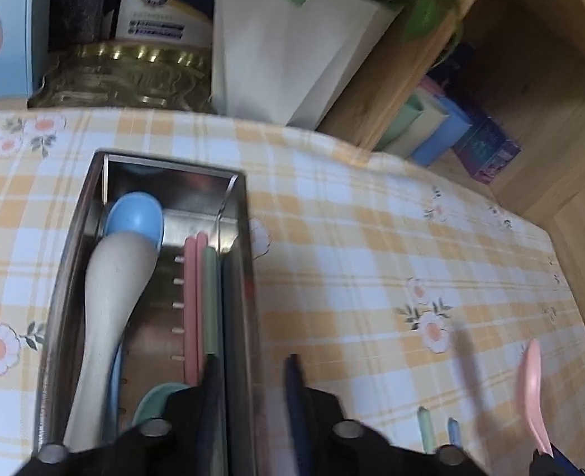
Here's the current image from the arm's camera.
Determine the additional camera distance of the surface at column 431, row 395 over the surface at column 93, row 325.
approx. 9.2 cm

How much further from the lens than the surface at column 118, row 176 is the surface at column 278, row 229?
approx. 6.6 cm

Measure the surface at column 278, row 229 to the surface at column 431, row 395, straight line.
approx. 17.3 cm

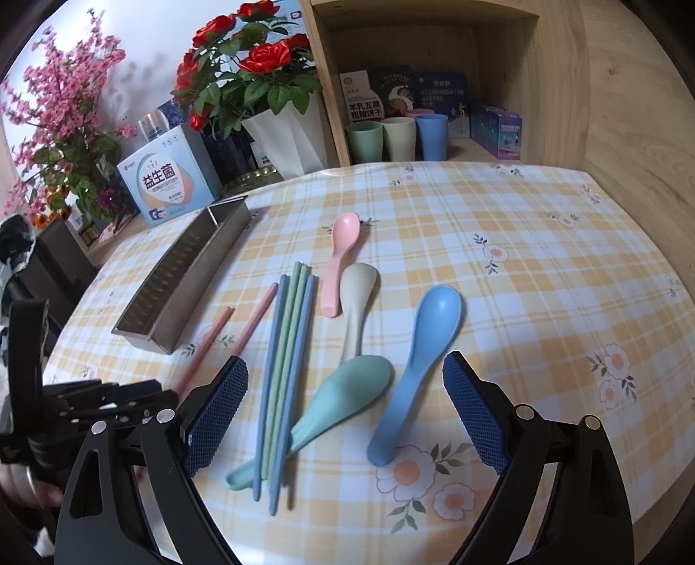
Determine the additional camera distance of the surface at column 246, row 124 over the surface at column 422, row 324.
approx. 20.4 cm

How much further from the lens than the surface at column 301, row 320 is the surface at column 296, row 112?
approx. 14.9 cm

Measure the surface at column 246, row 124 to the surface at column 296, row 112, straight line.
approx. 9.9 cm

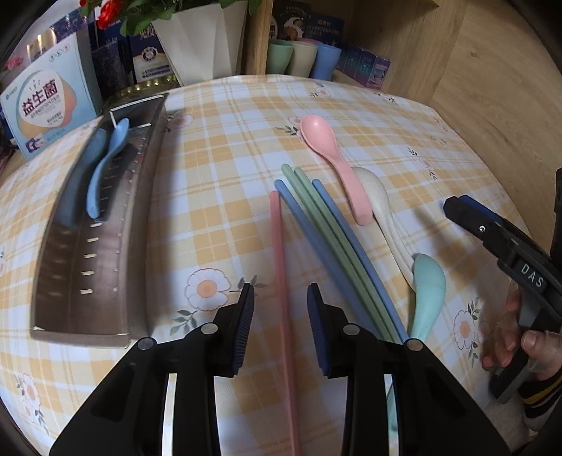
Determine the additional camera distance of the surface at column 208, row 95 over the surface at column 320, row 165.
approx. 6.5 cm

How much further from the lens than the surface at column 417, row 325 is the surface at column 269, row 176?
approx. 7.3 cm

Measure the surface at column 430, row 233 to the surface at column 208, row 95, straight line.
approx. 35.7 cm

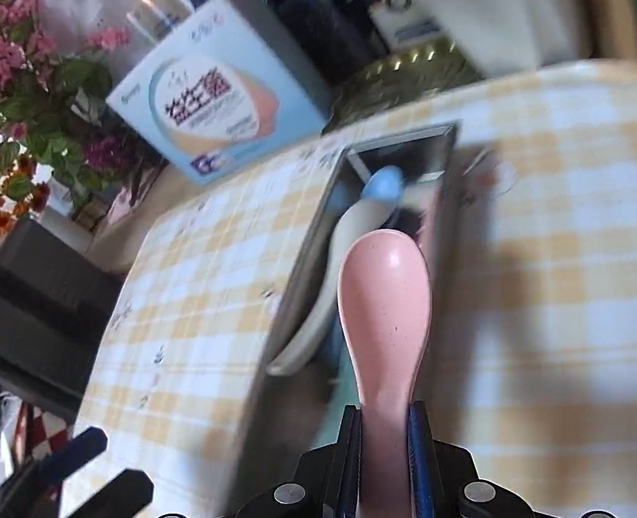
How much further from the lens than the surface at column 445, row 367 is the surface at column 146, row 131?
approx. 36.9 cm

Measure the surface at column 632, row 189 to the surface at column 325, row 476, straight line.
approx. 24.1 cm

